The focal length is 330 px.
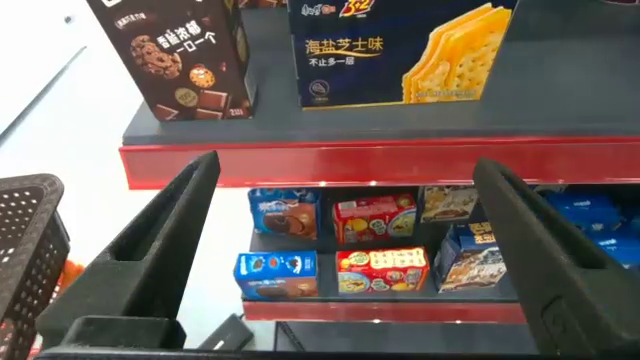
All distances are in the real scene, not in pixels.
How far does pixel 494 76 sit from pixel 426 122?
0.094 metres

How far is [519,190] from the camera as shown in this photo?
106 millimetres

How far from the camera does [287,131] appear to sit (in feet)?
0.880

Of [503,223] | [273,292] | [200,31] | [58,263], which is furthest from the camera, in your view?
[273,292]

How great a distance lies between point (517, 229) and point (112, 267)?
0.363 ft

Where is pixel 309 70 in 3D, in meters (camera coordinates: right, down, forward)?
(-0.007, -0.085, 0.244)

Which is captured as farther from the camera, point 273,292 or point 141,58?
point 273,292

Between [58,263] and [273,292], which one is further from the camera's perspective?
[273,292]

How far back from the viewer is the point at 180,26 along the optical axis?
0.723 feet

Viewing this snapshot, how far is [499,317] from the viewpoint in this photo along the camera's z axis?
55.1 centimetres

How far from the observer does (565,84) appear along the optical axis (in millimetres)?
283

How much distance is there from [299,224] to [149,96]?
394mm

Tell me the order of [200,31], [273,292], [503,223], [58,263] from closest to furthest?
1. [503,223]
2. [200,31]
3. [58,263]
4. [273,292]

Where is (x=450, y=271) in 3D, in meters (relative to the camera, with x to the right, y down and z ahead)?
(0.199, 0.133, 0.494)

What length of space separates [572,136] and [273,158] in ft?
0.767

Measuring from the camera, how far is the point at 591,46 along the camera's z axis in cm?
31.9

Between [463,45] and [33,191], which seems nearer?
[463,45]

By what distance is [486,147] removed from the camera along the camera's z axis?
9.93 inches

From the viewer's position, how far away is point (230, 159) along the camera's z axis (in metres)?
0.267

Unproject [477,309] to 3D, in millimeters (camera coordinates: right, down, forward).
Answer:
(264, 209, 541)

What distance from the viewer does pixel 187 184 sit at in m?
0.105

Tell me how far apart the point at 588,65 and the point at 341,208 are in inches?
15.09
